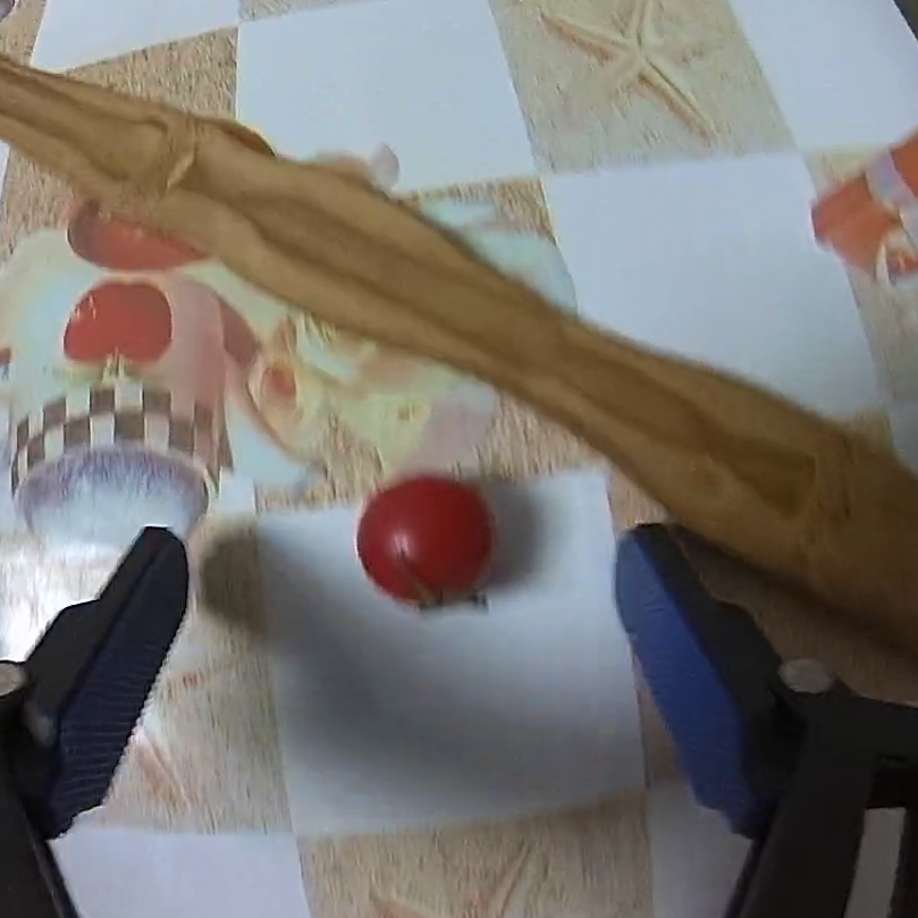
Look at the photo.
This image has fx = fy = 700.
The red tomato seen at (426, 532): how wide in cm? 2.2 centimeters.
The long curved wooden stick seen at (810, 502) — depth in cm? 11.1 centimeters.
